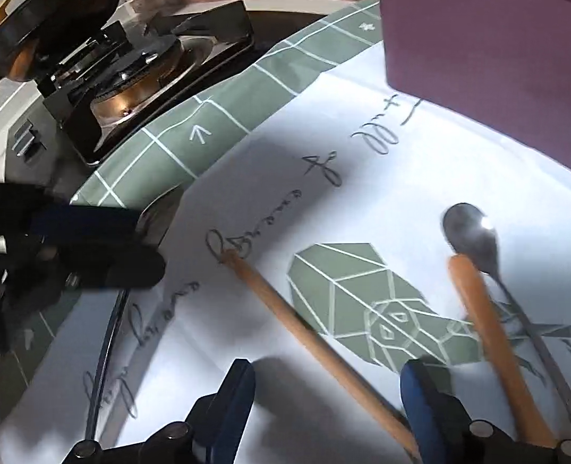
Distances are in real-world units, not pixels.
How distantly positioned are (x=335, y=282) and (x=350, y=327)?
0.073 feet

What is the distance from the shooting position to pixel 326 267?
0.148 m

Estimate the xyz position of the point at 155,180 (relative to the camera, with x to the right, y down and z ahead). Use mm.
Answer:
(-86, -36, 204)

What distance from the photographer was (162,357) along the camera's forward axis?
0.140 m

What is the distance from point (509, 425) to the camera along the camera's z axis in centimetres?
8.8

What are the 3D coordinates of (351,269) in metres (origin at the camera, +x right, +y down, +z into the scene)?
(0.030, 0.017, 0.144)

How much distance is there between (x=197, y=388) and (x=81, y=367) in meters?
0.086

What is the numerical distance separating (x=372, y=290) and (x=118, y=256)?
104 millimetres

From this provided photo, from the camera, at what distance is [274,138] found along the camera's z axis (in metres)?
0.206

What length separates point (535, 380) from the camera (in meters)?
0.094

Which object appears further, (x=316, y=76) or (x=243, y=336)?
(x=316, y=76)

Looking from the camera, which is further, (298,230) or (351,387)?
(298,230)

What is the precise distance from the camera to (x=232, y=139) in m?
0.213

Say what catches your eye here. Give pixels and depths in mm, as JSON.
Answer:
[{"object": "small silver spoon", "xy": [475, 234], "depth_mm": 136}, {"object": "wooden chopstick", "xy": [318, 345], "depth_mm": 129}, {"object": "caddy", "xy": [525, 75], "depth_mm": 127}]

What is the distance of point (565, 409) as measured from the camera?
82mm

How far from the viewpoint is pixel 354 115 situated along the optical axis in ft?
0.658

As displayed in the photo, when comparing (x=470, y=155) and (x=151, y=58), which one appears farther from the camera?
(x=151, y=58)

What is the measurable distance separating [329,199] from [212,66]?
0.681 feet
